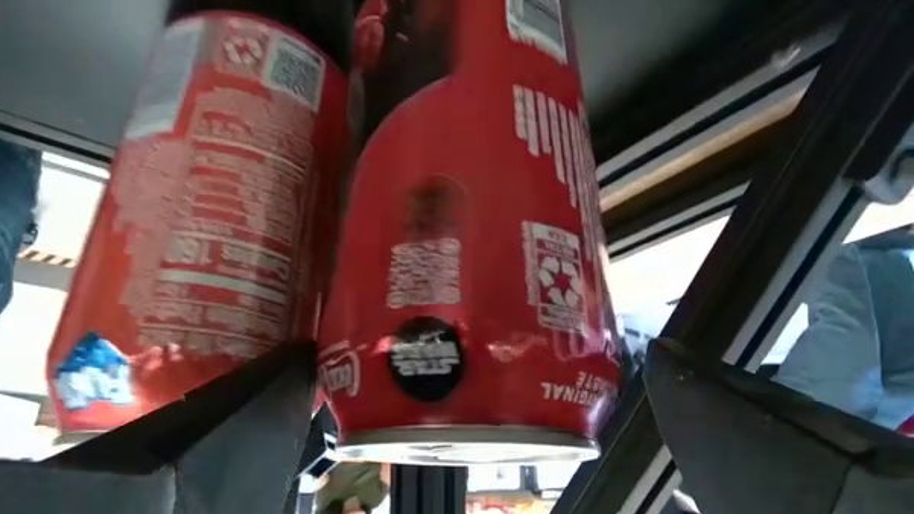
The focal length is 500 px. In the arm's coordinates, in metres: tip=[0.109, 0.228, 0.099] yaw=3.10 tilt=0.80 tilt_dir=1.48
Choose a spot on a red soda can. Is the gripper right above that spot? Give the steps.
Red soda can: pixel (469, 365)
Going straight down, the gripper lands at: (489, 10)
Gap right in the image: about -0.004 m
Gap up in the image: about 0.025 m, after correcting for the viewing angle (in raw pixels, the point is below the landing spot)
Image right, in the arm's axes = (cos(yaw), sin(yaw)) = (cos(3.10), sin(3.10)) = (-0.999, 0.042)
Image up, in the arm's axes = (-sin(yaw), cos(yaw)) = (-0.042, -0.999)
Move = gap right * image right + gap up * image up = -0.004 * (-0.999, 0.042) + 0.025 * (-0.042, -0.999) = (0.003, -0.025) m
New position = tip + move = (0.109, 0.228) + (0.003, -0.025) = (0.112, 0.203) m
Length of the move = sqrt(0.003^2 + (-0.025)^2) = 0.025 m
Lined up (within 0.02 m)? 0.025 >= 0.02, so no
